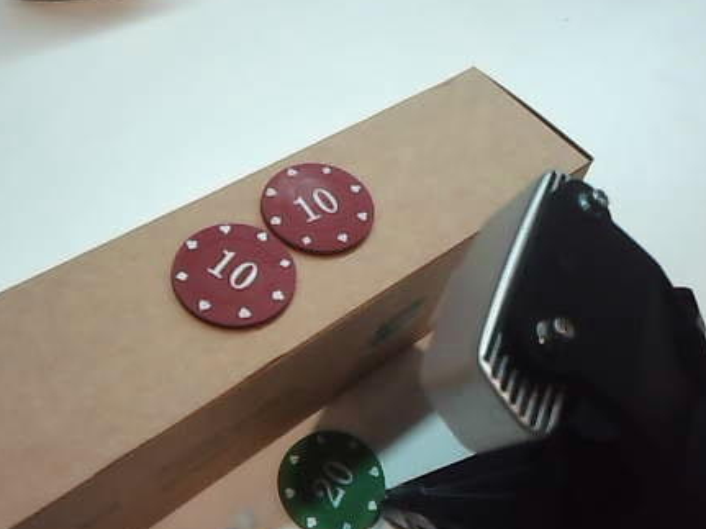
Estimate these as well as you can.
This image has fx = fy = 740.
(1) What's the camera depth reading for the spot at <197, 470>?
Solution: about 23.7 cm
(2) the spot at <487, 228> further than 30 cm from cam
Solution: nope
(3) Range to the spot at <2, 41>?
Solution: about 36.2 cm
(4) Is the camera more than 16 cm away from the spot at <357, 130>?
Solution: yep
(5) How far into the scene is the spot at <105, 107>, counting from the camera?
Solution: about 35.0 cm
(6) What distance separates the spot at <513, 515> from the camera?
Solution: about 21.3 cm
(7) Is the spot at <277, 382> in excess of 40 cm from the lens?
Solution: nope
